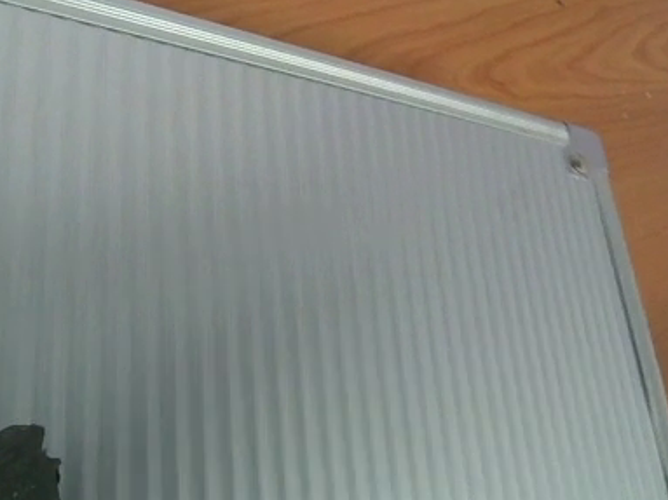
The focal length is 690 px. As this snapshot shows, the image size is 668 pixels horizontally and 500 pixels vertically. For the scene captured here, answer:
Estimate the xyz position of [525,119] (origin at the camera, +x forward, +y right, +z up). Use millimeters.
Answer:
(192, 55, 38)

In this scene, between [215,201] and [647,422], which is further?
[647,422]

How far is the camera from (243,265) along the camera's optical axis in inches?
5.10

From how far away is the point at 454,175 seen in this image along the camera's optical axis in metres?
0.170

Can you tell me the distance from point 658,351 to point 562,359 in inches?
6.11

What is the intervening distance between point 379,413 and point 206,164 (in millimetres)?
59

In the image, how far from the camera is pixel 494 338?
159 millimetres

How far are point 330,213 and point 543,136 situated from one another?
3.29 inches

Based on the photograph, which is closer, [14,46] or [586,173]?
[14,46]

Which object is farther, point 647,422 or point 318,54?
point 647,422

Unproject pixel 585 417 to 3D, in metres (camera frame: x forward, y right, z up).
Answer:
(0.168, 0.062, -0.041)

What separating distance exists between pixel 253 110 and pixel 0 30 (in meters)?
0.048

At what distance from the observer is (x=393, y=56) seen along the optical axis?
266 mm

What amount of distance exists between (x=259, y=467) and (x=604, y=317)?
0.112m

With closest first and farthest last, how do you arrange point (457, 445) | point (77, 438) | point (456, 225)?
point (77, 438)
point (457, 445)
point (456, 225)

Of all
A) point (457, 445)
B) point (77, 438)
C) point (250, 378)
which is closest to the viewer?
point (77, 438)

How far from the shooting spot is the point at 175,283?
4.77 inches

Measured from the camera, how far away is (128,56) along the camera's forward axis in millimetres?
130

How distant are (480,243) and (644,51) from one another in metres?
0.285

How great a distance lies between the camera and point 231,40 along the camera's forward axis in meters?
0.144

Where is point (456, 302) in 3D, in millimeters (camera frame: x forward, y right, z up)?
(157, 28, -12)

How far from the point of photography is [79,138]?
12.0cm

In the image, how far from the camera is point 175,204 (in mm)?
126
